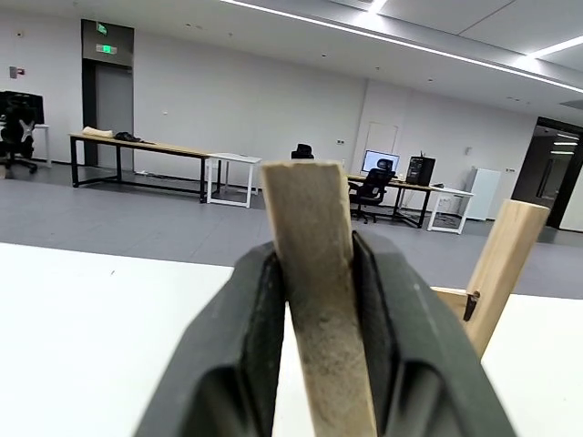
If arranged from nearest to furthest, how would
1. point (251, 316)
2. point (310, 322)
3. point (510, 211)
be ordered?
point (251, 316), point (310, 322), point (510, 211)

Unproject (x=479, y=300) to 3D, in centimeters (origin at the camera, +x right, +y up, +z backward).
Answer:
(16.4, -6.2, -25.4)

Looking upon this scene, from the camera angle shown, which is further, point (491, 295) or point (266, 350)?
point (491, 295)

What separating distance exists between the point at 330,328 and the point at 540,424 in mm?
390

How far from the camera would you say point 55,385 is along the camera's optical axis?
271 mm

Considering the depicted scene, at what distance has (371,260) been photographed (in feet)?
0.242

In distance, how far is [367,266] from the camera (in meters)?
0.074

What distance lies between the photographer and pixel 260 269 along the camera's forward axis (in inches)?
2.98

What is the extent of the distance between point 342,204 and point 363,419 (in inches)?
2.86

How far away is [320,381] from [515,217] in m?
0.231

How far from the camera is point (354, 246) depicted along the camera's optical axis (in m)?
0.085

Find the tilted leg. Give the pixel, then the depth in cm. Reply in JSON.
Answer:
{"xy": [306, 196], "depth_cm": 7.8}

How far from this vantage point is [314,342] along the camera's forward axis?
0.087 meters

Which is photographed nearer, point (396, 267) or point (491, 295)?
point (396, 267)

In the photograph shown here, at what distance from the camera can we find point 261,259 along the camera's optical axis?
8.0 cm

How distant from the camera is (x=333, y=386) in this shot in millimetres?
91

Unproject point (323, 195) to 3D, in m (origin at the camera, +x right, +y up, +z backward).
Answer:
(0.007, 0.011, -0.078)

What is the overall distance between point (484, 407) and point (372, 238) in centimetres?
4.8
